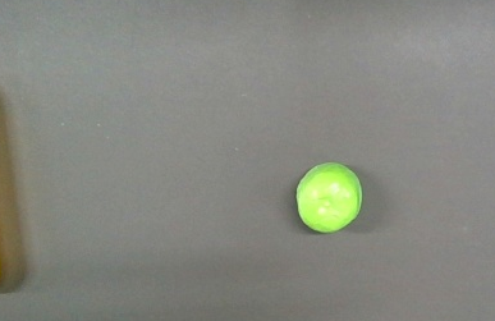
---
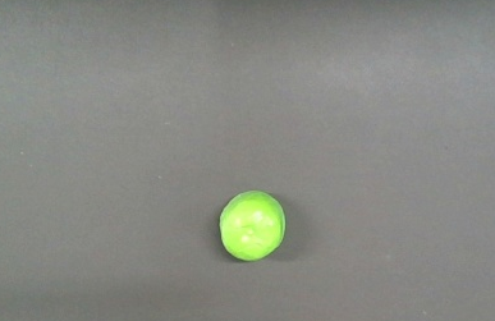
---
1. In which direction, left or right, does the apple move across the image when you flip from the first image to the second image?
left
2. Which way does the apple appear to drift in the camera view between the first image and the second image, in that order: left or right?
left
